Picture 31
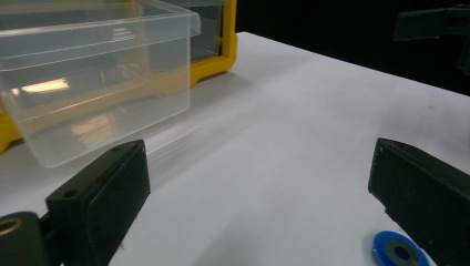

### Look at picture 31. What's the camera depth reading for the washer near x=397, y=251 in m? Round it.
0.14

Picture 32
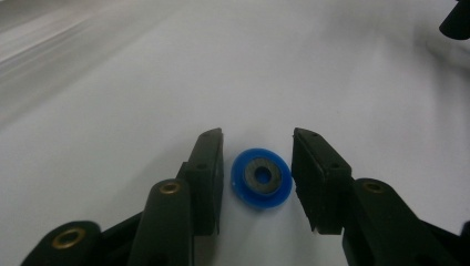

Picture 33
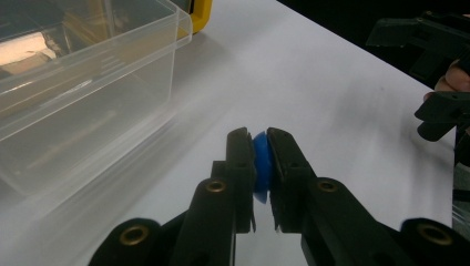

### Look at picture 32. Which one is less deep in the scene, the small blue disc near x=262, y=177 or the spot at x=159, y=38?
small blue disc near x=262, y=177

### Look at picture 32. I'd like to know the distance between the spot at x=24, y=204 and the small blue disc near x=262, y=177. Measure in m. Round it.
0.09

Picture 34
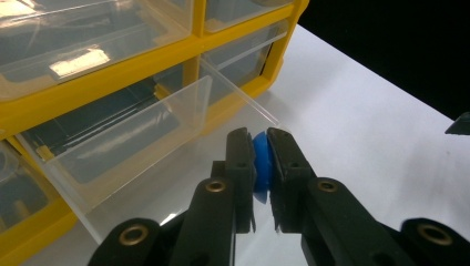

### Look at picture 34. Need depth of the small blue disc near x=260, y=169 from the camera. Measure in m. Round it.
0.09

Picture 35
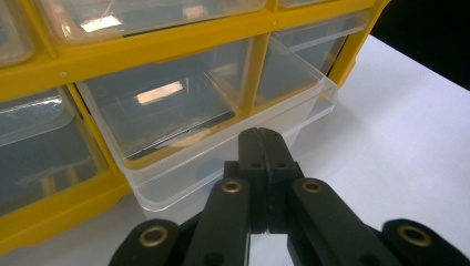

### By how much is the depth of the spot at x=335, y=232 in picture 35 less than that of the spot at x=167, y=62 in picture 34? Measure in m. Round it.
0.10

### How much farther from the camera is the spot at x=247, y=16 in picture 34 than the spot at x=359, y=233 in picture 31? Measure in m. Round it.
0.04

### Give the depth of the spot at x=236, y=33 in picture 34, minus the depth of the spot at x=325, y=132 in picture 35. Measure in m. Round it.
-0.07

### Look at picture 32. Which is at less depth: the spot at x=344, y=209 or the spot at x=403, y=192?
spot at x=344, y=209

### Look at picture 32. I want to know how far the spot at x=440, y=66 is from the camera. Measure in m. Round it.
0.21

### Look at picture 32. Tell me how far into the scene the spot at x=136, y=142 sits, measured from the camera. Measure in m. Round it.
0.11

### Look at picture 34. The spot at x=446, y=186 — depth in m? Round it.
0.29

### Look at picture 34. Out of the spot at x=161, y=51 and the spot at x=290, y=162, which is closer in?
spot at x=290, y=162

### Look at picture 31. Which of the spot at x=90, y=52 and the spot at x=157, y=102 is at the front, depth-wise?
spot at x=90, y=52

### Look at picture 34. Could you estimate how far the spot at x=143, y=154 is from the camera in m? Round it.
0.18

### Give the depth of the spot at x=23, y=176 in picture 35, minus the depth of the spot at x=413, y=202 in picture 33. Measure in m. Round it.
-0.10

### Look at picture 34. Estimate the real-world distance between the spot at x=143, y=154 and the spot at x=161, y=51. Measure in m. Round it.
0.08

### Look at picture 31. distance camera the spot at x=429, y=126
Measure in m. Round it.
0.26

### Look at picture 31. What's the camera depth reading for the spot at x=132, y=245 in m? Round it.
0.14

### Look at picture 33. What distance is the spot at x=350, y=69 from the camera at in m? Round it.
0.35

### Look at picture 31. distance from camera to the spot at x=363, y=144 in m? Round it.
0.23

